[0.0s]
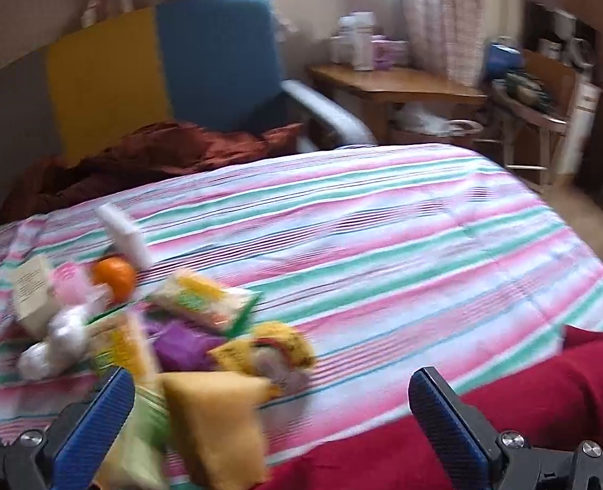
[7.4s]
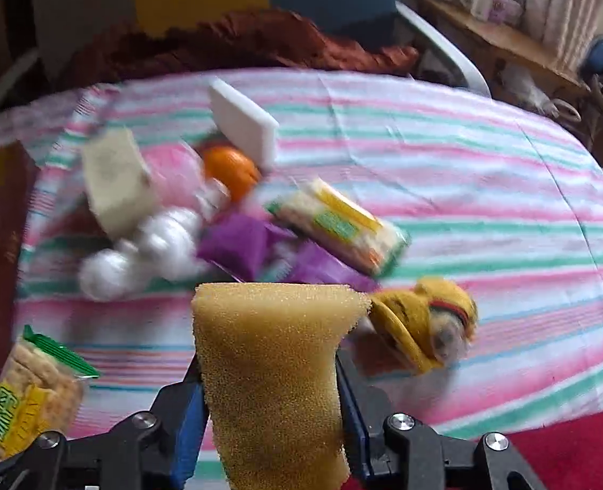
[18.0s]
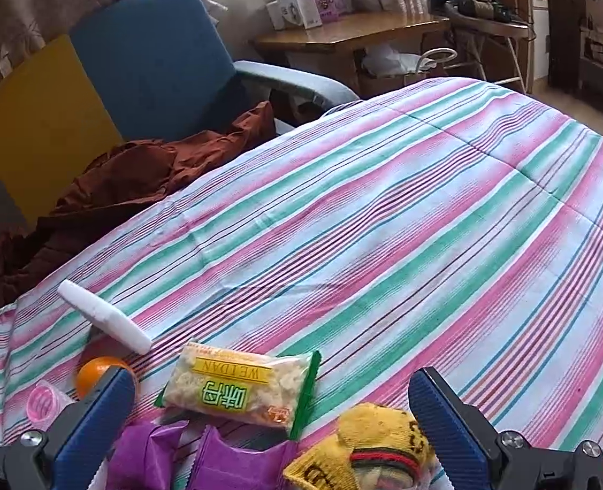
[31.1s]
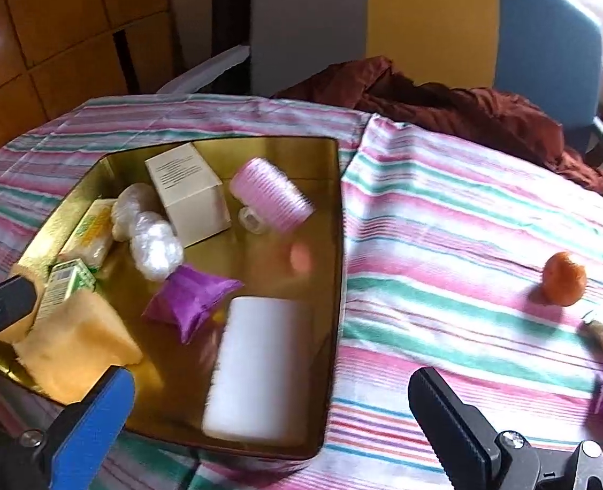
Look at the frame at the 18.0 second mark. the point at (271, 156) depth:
42.0 cm.
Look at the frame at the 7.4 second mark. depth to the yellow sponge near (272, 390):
9.5 cm.
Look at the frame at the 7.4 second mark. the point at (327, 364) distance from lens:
9.9 cm.
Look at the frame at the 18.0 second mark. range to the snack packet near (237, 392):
19.0 cm.
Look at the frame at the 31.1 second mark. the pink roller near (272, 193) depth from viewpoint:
25.2 cm.
